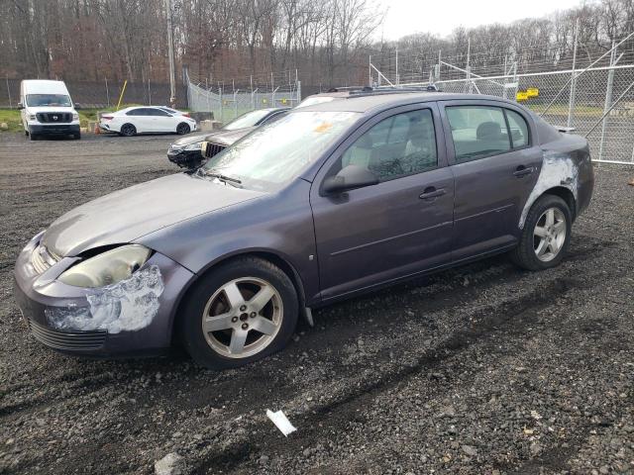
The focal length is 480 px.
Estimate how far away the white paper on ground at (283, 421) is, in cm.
251.6
